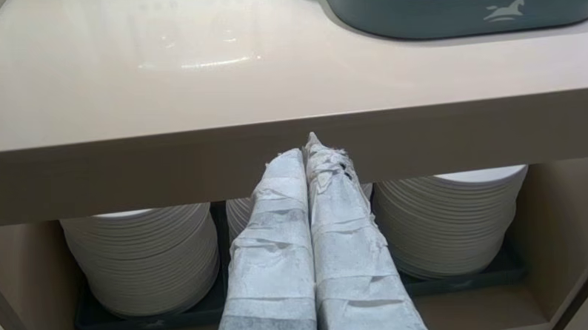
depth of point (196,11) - 24.1 inches.
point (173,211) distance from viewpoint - 25.8 inches.
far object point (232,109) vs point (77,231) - Point (77,231).
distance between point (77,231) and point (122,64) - 10.9 inches.
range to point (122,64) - 20.1 inches.
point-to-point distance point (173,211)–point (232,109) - 10.5 inches.
